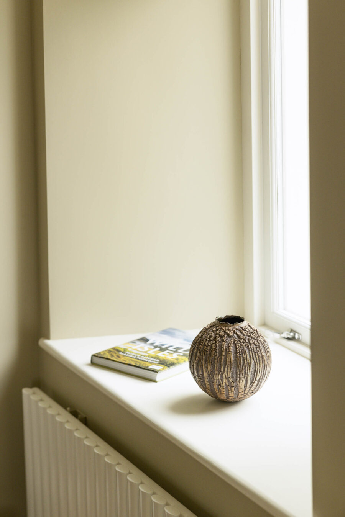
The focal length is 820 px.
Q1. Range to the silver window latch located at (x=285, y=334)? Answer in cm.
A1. Close to 189.4 cm.

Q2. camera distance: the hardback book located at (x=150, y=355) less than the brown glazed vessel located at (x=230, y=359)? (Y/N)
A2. N.

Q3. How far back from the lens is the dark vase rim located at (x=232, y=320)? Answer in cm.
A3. The camera is 156.3 cm from the dark vase rim located at (x=232, y=320).

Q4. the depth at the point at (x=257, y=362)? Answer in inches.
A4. The camera is 58.5 in from the point at (x=257, y=362).

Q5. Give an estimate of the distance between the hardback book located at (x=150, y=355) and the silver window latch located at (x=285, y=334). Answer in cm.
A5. ~33.6 cm

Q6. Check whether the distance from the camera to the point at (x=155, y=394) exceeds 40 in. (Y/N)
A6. Y.

